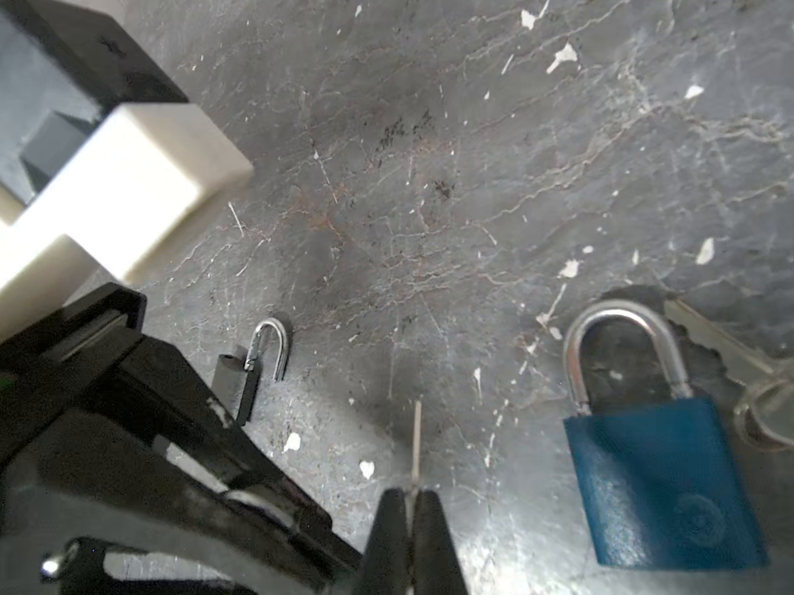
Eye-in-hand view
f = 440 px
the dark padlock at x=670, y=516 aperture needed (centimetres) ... 3.6
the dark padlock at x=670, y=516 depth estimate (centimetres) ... 10.5
